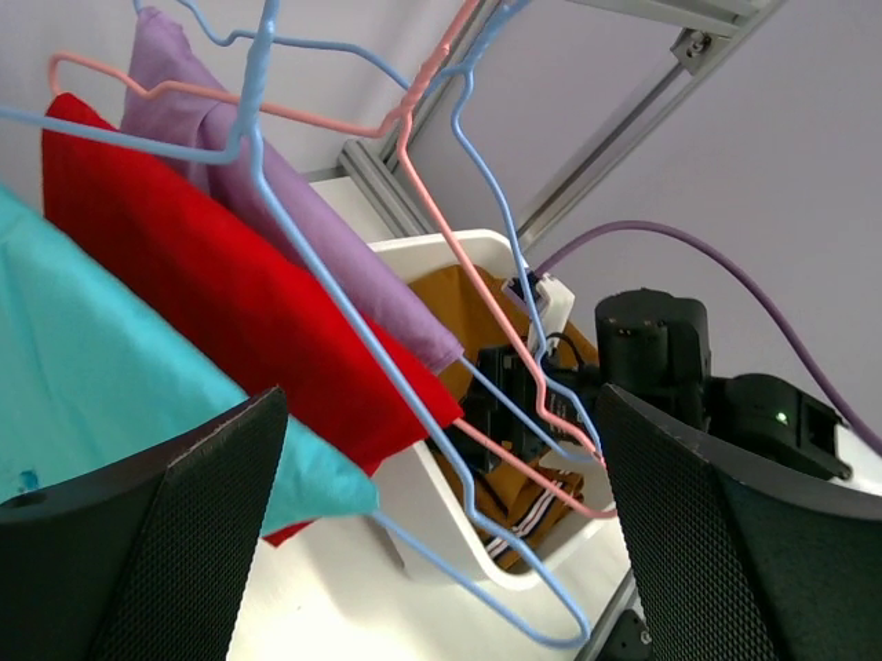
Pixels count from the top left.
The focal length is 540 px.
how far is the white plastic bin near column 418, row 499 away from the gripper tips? Roughly 0.347 meters
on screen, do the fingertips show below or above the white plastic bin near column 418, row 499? Above
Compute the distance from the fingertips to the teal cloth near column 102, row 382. Roughly 0.192 meters
